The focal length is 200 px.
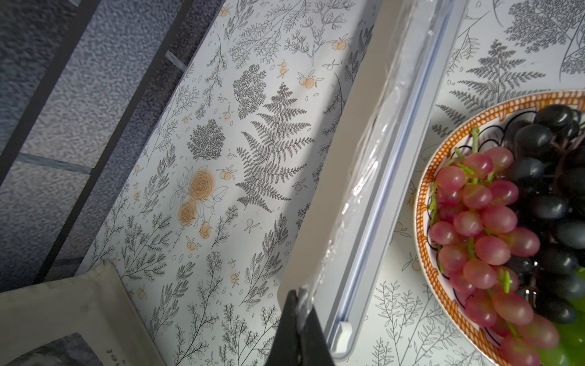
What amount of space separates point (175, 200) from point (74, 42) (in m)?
0.20

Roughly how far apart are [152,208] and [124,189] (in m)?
0.07

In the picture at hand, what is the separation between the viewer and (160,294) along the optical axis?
0.895 ft

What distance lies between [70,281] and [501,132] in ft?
1.66

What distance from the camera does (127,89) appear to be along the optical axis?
0.30 m

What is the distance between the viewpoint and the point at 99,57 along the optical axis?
263mm

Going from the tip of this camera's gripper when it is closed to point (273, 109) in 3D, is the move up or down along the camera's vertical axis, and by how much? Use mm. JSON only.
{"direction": "up", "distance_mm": 139}

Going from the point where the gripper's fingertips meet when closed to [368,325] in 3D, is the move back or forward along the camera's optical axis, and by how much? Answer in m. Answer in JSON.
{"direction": "forward", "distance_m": 0.104}

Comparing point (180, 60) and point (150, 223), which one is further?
point (180, 60)

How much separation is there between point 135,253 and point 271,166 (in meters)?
0.23

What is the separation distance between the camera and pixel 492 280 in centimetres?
13.9

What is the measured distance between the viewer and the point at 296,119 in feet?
0.84

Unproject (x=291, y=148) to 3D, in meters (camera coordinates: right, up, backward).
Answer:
(-0.005, 0.038, -0.252)

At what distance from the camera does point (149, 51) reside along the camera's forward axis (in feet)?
1.00

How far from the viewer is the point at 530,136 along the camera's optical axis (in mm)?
150

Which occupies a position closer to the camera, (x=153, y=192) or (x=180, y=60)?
(x=153, y=192)

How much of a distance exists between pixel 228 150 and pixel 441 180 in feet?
0.79

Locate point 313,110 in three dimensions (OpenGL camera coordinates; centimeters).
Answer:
(2.2, 8.2, -25.2)

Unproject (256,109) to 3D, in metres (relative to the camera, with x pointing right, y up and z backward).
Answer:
(-0.053, 0.091, -0.276)

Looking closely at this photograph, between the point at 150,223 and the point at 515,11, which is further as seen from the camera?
the point at 150,223

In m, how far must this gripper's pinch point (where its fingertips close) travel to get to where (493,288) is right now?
0.15

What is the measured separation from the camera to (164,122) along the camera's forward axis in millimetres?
320

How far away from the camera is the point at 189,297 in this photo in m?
0.26

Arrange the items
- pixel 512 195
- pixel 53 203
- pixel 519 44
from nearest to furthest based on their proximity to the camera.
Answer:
pixel 512 195 < pixel 519 44 < pixel 53 203

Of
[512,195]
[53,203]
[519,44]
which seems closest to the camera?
[512,195]

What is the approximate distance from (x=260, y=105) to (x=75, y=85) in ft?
0.75

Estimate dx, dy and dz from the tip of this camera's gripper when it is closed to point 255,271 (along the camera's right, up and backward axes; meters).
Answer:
(-0.046, -0.048, -0.145)
